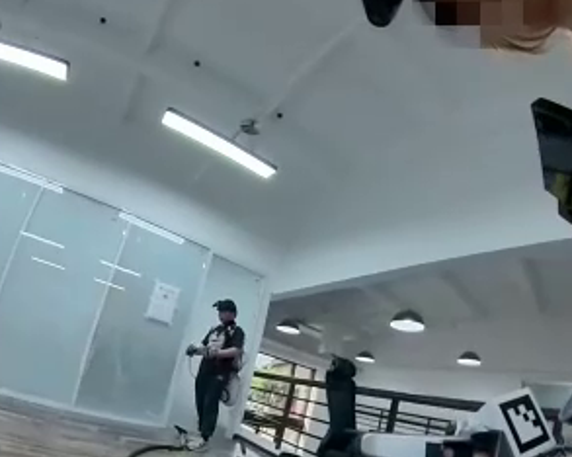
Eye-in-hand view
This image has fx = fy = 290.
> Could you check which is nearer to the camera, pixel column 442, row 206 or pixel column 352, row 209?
Pixel column 442, row 206.
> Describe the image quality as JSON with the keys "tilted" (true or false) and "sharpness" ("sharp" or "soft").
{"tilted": true, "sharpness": "soft"}
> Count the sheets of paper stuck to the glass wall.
One
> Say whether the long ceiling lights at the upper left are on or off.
Switched on
